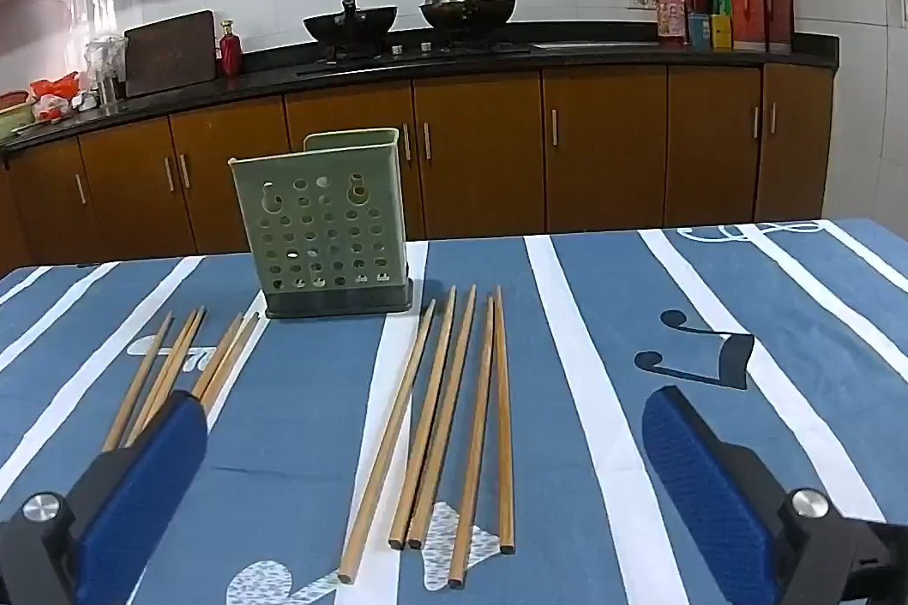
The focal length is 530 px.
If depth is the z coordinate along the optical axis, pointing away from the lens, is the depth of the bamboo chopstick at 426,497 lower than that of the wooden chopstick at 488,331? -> yes
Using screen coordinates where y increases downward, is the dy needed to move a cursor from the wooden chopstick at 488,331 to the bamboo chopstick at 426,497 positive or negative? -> positive
